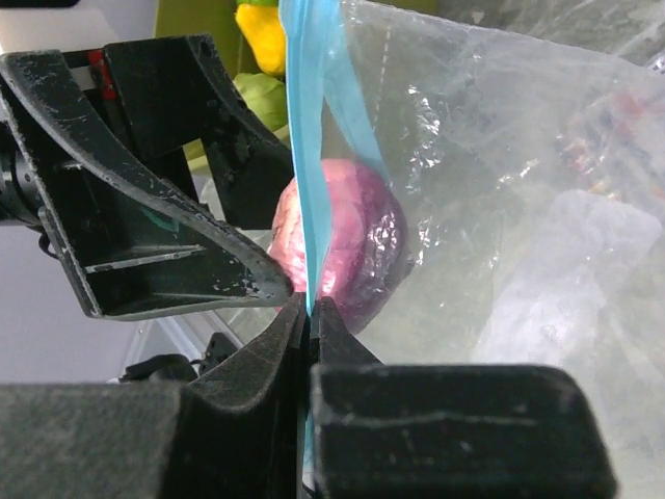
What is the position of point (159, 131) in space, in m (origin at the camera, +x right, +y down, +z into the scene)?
(-0.081, -0.055, 0.209)

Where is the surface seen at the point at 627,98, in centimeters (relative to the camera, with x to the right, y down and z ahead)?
(20.8, -10.7, 31.6)

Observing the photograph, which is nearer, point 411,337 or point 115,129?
point 115,129

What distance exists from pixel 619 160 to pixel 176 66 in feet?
0.976

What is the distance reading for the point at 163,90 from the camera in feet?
0.690

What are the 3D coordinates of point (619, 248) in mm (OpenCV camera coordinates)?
(204, 0, 319)

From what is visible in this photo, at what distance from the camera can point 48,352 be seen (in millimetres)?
670

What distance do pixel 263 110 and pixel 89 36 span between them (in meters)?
0.279

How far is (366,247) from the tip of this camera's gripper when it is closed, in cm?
2.7

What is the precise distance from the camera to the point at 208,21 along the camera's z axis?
1.729ft

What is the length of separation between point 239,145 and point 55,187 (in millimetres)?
92

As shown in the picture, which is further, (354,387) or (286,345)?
(286,345)

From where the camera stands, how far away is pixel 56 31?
178 mm

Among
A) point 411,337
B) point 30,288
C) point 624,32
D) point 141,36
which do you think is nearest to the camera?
point 624,32

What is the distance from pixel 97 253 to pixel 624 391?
1.098 ft

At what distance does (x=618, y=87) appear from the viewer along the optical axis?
320 millimetres

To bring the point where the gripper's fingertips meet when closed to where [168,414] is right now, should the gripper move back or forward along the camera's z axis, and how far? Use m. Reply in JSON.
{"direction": "back", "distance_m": 0.116}

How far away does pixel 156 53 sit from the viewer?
0.674 feet

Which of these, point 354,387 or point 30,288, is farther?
point 30,288

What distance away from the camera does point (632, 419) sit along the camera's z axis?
0.994 feet

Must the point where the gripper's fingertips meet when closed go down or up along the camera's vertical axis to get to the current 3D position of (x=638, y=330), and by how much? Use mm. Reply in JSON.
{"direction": "down", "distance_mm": 37}

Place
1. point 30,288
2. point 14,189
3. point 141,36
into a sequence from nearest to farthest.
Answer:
point 14,189
point 141,36
point 30,288

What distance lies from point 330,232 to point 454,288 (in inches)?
10.72

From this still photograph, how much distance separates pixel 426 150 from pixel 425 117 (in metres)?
0.027

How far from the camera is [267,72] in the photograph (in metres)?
0.510

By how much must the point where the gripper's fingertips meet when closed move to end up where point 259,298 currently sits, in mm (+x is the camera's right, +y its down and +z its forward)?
(-20, 0, 17)

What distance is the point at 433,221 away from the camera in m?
0.395
